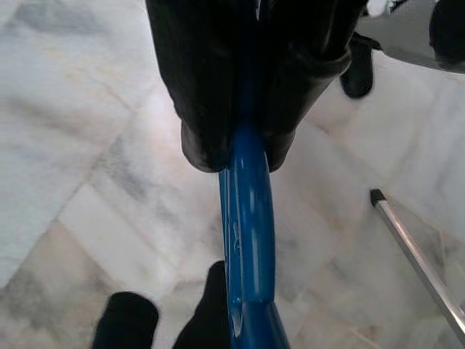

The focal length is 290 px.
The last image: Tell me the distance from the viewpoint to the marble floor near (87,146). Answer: Looks like 61 cm.
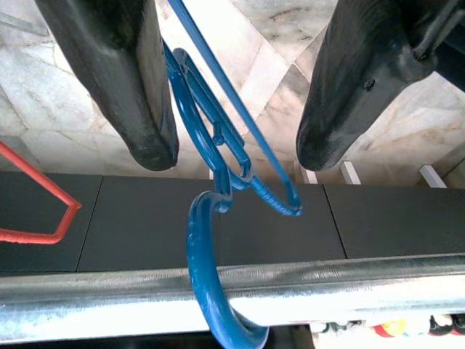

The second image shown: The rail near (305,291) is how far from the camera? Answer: 10 cm.
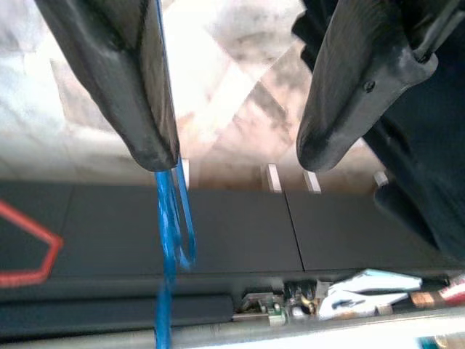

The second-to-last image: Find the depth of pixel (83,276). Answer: It's about 11 cm away.
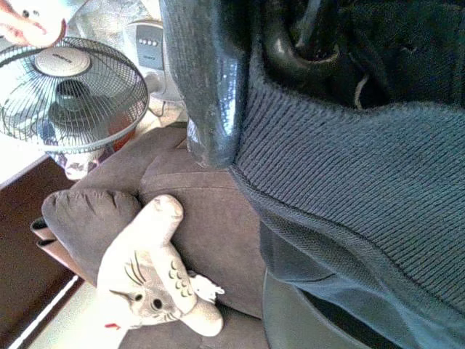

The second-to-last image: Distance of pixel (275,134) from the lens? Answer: It's 117 cm away.
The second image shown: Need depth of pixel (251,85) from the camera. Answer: Pixel (251,85) sits about 93 cm away.
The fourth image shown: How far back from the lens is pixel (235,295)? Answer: I'd estimate 78 cm.
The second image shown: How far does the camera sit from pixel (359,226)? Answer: Roughly 93 cm from the viewpoint.
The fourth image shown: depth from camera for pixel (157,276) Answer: 71 cm, roughly.
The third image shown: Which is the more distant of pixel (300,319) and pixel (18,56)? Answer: Pixel (300,319) is the farther one.
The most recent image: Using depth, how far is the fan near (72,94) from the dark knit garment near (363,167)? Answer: That's roughly 72 cm.
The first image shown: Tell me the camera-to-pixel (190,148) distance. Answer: The camera is 8 cm from pixel (190,148).
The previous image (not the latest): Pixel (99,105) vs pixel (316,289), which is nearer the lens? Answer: Pretty sure it's pixel (99,105).
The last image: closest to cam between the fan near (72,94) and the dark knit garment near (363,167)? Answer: The dark knit garment is nearer the lens.
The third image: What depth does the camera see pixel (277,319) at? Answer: Around 100 cm.
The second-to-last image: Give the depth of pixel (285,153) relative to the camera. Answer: About 127 cm.
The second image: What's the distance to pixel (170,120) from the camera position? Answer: It's 9 cm away.
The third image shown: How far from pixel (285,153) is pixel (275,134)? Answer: Just about 14 cm.
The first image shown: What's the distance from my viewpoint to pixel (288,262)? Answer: The camera is 66 cm from pixel (288,262).
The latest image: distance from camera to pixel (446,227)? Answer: The depth is 6 cm.
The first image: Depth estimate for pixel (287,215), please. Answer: Its depth is about 64 cm.
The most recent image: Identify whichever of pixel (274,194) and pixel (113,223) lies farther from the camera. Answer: It would be pixel (113,223).
